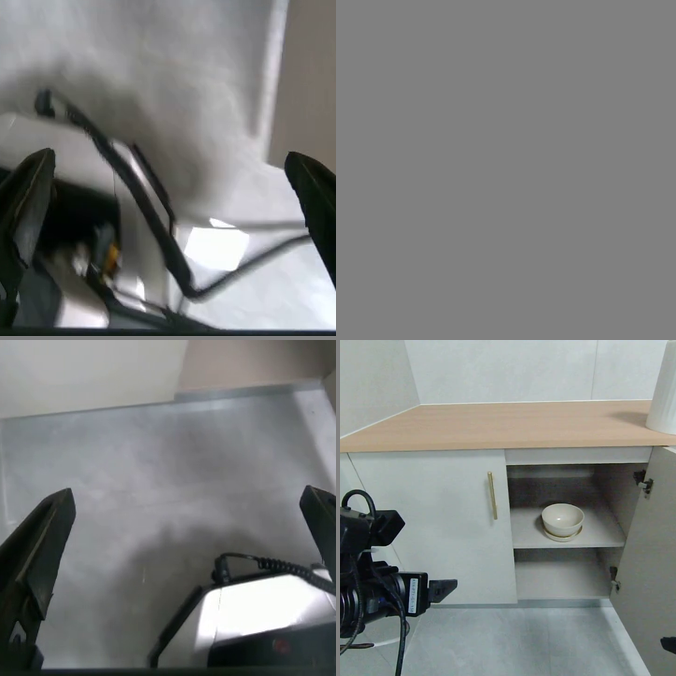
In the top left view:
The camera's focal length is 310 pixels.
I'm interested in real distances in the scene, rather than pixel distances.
Query: Measure point column 102, row 49 to point column 174, row 48, straight line.
Result: 17.2 cm
Query: Depth estimate for point column 102, row 49, please.
Result: 72.5 cm
Query: Tell me how far into the scene point column 210, row 80 sits, measured from the camera.
Result: 71.8 cm
Query: Distance of point column 277, row 263 from the lens?
Result: 78.8 cm
Query: how far apart point column 277, row 263 and point column 210, row 80
Result: 48.2 cm
